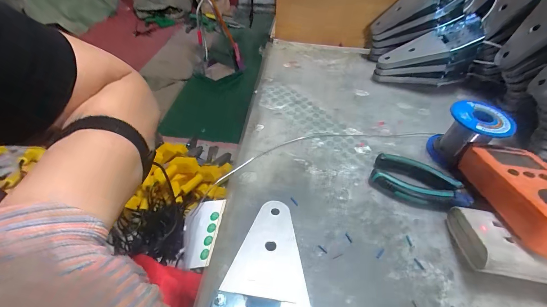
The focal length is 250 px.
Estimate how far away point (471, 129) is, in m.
0.277
